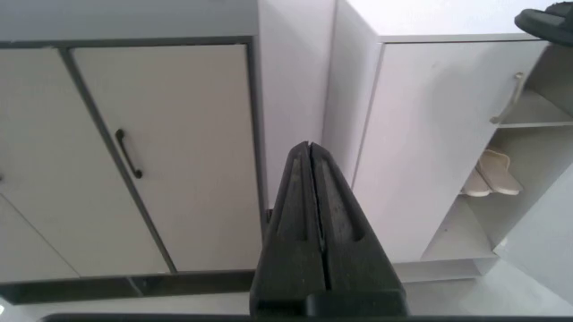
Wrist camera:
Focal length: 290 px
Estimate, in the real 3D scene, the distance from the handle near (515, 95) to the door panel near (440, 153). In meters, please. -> 0.15 m
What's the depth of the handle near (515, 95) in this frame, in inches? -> 20 in
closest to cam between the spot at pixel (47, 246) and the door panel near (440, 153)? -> The door panel near (440, 153)
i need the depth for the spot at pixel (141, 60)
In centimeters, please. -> 43 cm
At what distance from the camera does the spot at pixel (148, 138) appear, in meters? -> 0.52 m
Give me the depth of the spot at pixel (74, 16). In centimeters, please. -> 46 cm
